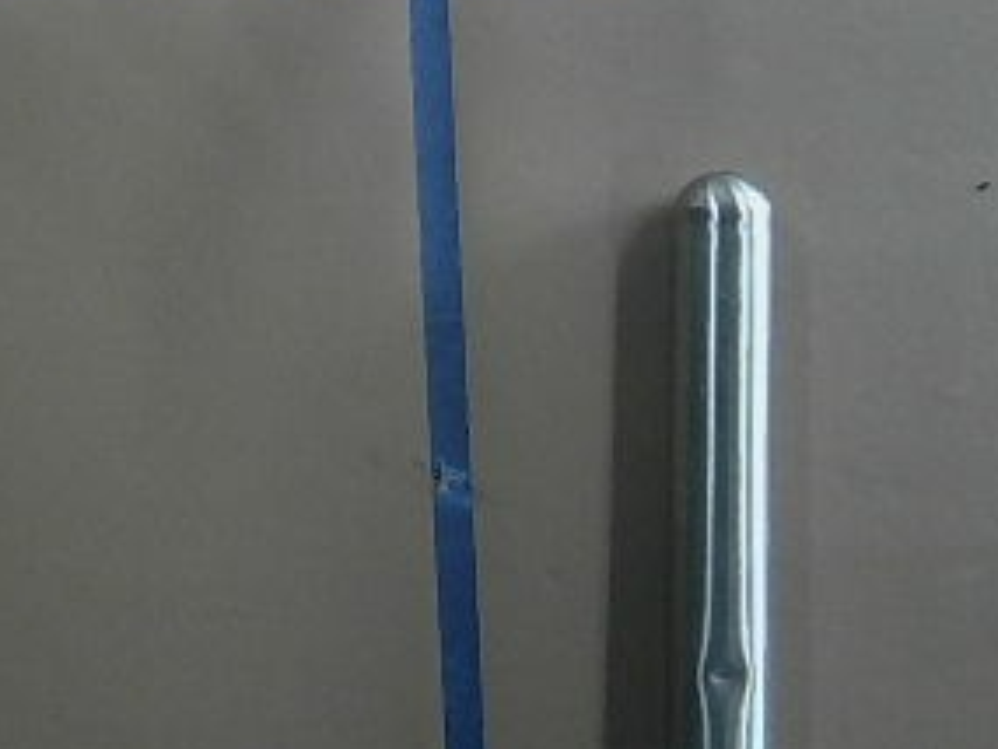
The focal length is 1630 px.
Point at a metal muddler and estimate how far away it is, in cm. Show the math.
Position in the image: (719, 589)
Opposite edges: (674, 570), (765, 570)
Size in the image = 765 − 674 = 91 px
Real size ≈ 2.1 cm
Distance = focal length × real size ÷ size in the image = 1630 × 2.1 ÷ 91 = 37.6 cm
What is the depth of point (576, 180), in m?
0.404
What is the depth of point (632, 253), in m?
0.404
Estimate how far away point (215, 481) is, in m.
0.401
